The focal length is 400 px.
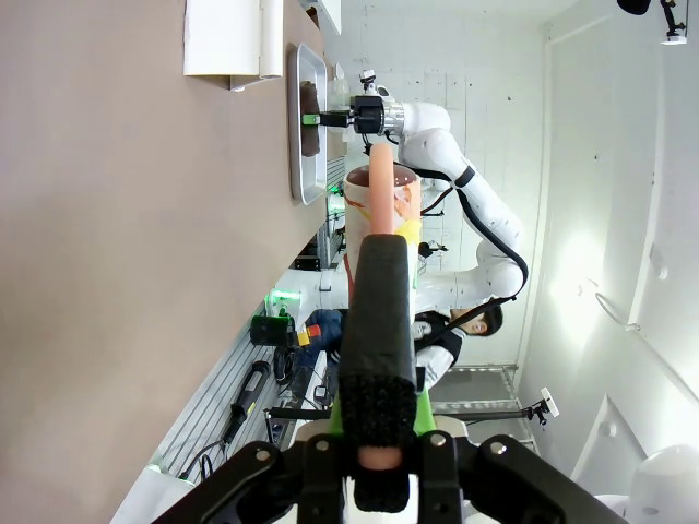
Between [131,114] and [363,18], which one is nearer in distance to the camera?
[131,114]

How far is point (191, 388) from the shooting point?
1.301ft

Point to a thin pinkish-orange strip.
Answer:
(379, 180)

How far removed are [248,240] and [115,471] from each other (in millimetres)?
388

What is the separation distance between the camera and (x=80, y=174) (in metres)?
0.227

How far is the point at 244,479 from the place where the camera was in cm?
8.3

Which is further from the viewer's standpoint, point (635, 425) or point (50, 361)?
point (635, 425)

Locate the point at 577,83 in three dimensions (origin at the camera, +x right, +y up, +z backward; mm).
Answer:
(1919, 1557, -2713)

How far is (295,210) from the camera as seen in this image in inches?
33.82

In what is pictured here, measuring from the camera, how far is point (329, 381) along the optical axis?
57.57 inches

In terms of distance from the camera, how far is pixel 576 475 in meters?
2.473

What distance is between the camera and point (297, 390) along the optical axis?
125.9 cm

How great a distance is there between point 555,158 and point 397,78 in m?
1.716

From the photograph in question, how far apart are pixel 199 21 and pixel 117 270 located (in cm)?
26.7

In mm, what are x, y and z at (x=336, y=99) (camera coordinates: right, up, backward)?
(-78, 1001, -2221)

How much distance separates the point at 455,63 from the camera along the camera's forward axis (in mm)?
3408

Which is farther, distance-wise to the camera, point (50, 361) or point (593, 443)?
point (593, 443)

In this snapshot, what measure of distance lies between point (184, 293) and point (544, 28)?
13.858 ft
